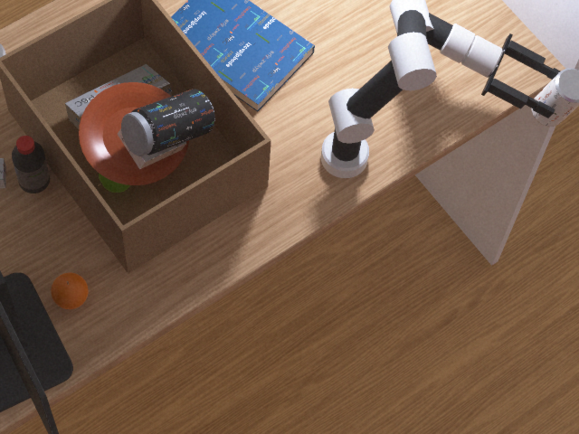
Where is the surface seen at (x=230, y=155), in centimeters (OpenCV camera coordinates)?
(-10.8, -11.3, 254.9)

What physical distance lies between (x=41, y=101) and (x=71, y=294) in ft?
1.374

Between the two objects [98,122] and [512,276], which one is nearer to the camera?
[98,122]

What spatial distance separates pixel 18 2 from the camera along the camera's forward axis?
372.8cm

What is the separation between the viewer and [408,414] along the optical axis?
3.264 m

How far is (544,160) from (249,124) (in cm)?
138.3

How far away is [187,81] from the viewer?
2.572m

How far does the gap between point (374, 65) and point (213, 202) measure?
45.4cm

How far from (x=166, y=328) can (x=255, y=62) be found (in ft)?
1.780

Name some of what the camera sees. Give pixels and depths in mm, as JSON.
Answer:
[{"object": "book", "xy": [244, 46], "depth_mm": 2628}, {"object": "can", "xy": [559, 97], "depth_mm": 2458}]

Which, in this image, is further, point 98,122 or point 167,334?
point 167,334

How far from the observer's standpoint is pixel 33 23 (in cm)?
266.1

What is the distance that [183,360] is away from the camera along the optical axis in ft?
10.822

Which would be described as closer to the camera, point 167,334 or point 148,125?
point 148,125

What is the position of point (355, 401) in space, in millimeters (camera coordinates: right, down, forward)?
(155, 432, 3272)

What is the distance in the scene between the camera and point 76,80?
8.546ft

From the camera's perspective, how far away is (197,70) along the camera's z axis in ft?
8.163

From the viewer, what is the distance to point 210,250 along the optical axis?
2.465 m
